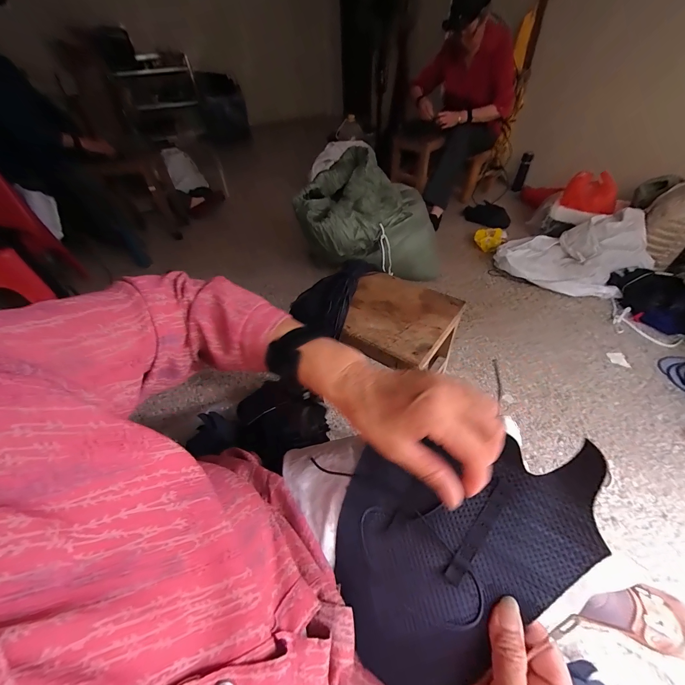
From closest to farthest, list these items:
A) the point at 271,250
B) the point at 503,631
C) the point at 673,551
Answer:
the point at 503,631 → the point at 673,551 → the point at 271,250

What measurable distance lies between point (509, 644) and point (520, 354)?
1.00 m

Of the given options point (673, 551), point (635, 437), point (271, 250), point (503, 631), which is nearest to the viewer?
point (503, 631)

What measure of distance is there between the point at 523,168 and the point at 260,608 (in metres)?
2.44

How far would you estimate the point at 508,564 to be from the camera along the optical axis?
24.2cm

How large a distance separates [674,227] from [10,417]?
1903 millimetres

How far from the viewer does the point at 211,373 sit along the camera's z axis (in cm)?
102.4

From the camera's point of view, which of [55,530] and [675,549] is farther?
[675,549]

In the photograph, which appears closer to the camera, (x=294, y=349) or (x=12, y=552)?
(x=12, y=552)

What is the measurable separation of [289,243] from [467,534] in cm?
174.0

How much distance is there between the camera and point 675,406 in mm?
918

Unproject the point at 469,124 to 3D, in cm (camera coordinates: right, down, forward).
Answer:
(63.2, -108.5, 151.5)

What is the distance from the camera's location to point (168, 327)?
27.1cm

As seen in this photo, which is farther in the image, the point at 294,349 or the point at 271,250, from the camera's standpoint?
the point at 271,250

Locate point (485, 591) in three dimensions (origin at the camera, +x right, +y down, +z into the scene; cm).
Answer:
(11.4, 19.8, 24.2)

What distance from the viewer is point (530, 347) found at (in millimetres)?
1085

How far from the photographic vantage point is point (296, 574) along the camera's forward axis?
0.25 metres

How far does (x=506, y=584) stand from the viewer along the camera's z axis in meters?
0.24

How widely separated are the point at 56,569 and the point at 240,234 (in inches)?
72.66

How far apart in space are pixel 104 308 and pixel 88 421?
95mm

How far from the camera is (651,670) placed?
1.824ft

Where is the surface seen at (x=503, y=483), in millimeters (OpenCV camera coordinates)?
(137, 121, 260)

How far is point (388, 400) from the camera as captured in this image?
230 mm
